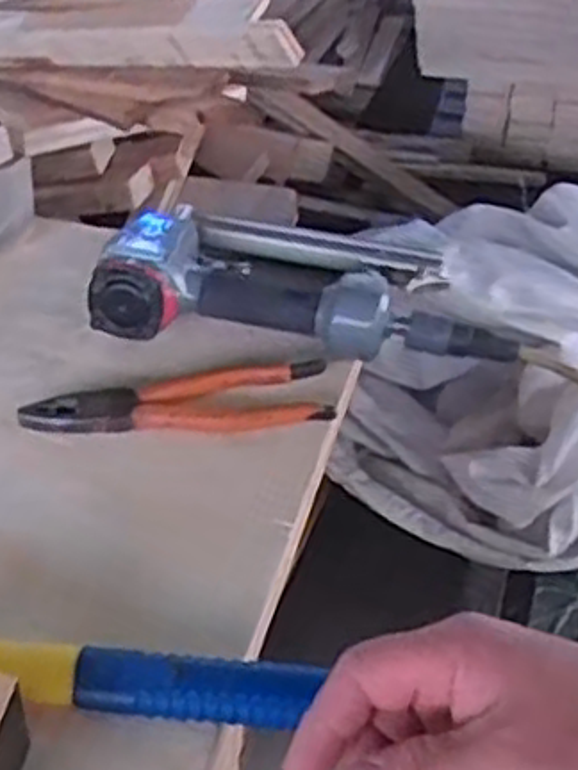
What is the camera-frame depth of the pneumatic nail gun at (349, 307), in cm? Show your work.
Edges: (87, 307), (521, 345)
Actual size parallel to the image plane ≈ 30.3 cm
Size in pixels = √((521 − 87)² + (345 − 307)²) = 436 px
Focal length ≈ 1080 px
Depth = focal length × actual size ÷ size in pixels = 1080 × 30.3 ÷ 436 = 75.1 cm
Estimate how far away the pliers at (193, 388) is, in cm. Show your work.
Edges: (17, 409), (312, 376)
Actual size parallel to the image plane ≈ 19.0 cm
Size in pixels = √((312 − 17)² + (409 − 376)²) = 297 px
Depth = focal length × actual size ÷ size in pixels = 1080 × 19.0 ÷ 297 = 69.1 cm
